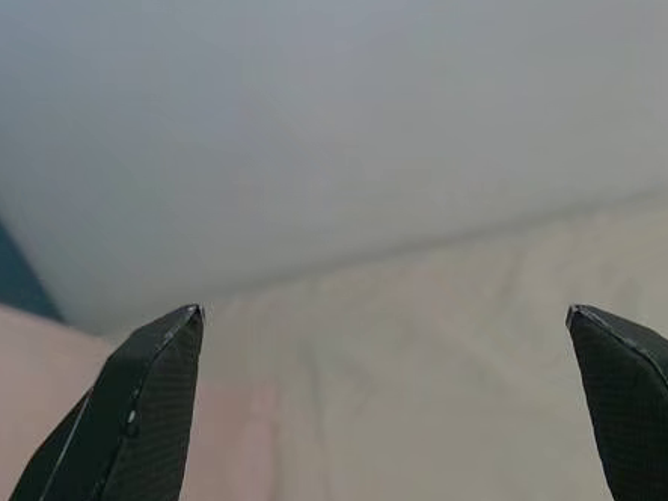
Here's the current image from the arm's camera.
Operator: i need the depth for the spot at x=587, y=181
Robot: 80.6 cm
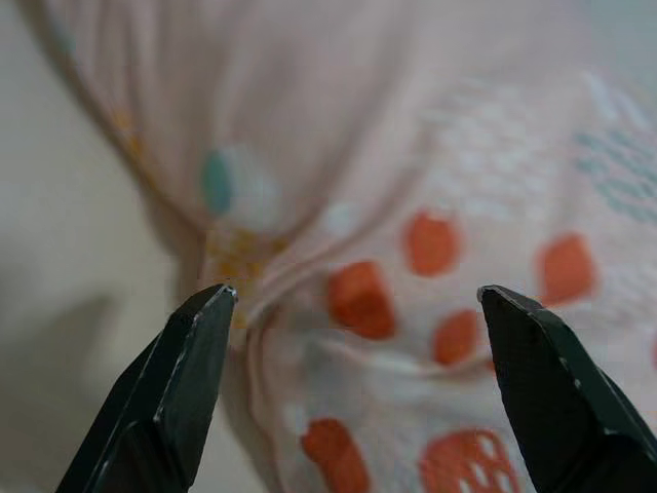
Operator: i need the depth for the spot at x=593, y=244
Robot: 16.2 cm
